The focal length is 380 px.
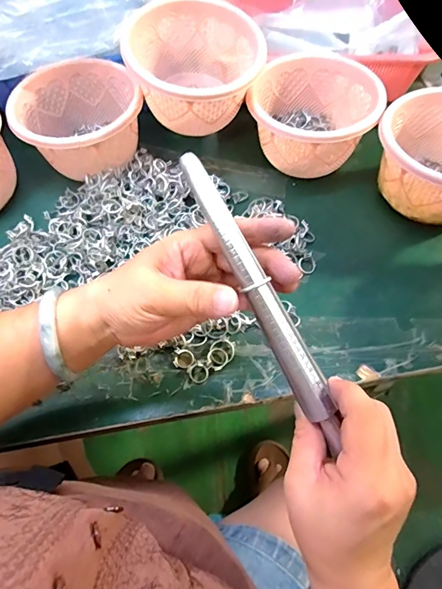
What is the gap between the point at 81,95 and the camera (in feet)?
1.647

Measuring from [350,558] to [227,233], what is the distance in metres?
0.195

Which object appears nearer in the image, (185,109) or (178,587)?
(178,587)

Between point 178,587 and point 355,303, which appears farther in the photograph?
point 355,303

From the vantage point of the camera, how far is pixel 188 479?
0.985 meters

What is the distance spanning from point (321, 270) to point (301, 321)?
67 mm

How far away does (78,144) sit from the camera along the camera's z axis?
39.8 cm

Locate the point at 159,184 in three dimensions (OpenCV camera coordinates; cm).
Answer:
(-7.4, -13.1, 45.8)

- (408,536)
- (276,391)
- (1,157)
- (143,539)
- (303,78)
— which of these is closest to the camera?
(143,539)

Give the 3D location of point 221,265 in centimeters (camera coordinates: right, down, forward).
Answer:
(0.0, -2.0, 26.9)

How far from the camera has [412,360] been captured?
35.6 cm

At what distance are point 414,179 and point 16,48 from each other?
18.25 inches

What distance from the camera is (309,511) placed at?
0.222m

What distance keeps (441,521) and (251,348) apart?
2.771 ft

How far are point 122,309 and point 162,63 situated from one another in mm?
384

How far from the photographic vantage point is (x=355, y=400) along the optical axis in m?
0.222

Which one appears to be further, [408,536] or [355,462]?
[408,536]

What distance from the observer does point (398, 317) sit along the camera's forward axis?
0.379 m

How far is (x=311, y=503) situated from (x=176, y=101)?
0.379 metres

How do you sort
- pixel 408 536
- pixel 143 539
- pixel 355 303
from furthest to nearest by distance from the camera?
pixel 408 536
pixel 355 303
pixel 143 539

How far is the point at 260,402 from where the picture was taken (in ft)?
1.128

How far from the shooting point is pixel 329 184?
18.65 inches

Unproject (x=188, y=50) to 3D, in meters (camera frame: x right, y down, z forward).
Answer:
(-0.040, -0.304, 0.480)
